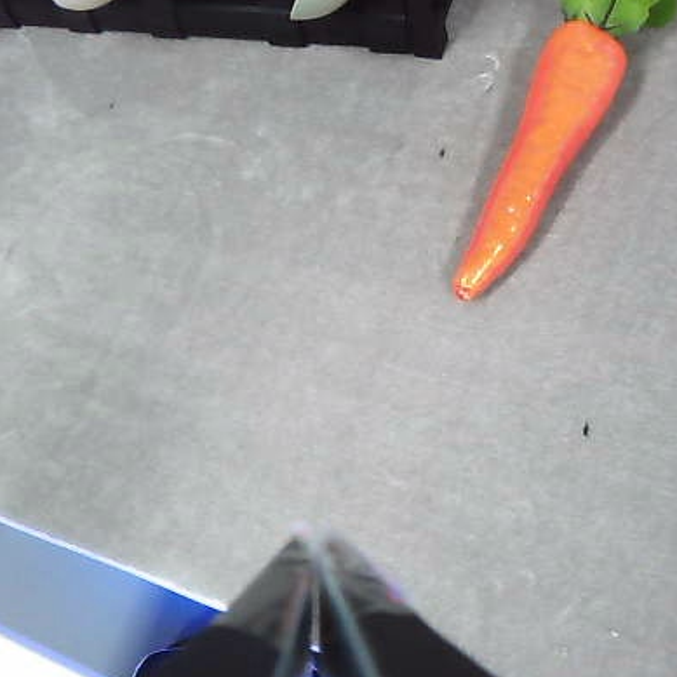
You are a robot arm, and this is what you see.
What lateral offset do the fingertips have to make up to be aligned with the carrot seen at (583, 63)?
4.8 in to the right.

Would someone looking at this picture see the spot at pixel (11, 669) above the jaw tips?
No.

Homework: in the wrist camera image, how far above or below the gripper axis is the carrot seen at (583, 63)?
3.4 in up.

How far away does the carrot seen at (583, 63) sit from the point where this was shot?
About 14.2 in.

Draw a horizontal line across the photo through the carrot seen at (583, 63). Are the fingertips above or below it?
Below.

